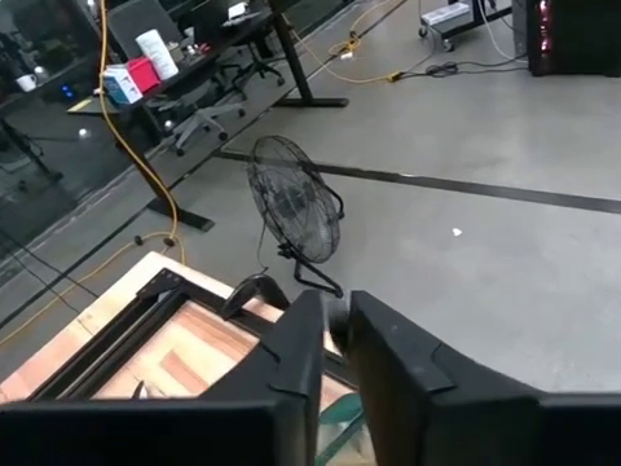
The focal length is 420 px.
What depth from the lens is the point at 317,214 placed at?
178.8 cm

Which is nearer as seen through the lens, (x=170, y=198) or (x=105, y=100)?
(x=105, y=100)

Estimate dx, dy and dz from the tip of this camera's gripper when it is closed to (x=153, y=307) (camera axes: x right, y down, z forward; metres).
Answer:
(-0.236, 0.089, 0.492)

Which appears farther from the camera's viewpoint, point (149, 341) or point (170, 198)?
point (170, 198)

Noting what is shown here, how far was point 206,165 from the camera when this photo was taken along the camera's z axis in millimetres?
3111

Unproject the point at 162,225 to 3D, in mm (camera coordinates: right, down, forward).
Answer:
(-939, -45, 2634)

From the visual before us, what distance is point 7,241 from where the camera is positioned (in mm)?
3095

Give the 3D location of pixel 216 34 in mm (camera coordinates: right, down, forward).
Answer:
(-556, -1175, 2456)

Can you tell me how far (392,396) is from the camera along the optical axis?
0.073 m

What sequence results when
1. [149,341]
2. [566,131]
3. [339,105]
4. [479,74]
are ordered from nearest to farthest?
[149,341], [566,131], [479,74], [339,105]

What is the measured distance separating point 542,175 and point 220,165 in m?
2.068

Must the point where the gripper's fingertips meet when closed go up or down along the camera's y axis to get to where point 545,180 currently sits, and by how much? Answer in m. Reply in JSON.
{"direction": "up", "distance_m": 0.239}

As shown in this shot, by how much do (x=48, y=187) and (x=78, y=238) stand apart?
28.89 inches

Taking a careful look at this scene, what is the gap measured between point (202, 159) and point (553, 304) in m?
2.569

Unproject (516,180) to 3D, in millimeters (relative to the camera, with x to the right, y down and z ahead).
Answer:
(898, -228, 1835)

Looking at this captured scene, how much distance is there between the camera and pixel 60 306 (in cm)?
234.7

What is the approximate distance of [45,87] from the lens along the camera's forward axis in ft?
10.228

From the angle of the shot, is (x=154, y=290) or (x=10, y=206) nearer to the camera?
(x=154, y=290)

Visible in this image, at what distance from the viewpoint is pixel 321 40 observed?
449.9 centimetres

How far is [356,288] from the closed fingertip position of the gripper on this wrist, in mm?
1609

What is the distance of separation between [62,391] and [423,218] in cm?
158.4

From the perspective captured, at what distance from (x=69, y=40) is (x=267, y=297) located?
11.890 ft

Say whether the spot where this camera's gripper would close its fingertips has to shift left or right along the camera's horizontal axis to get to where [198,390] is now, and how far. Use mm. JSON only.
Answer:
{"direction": "left", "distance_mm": 139}

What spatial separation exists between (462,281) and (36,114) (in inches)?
130.99

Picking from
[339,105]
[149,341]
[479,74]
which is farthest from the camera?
[339,105]

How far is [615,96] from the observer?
6.642 feet

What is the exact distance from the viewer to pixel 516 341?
4.246ft
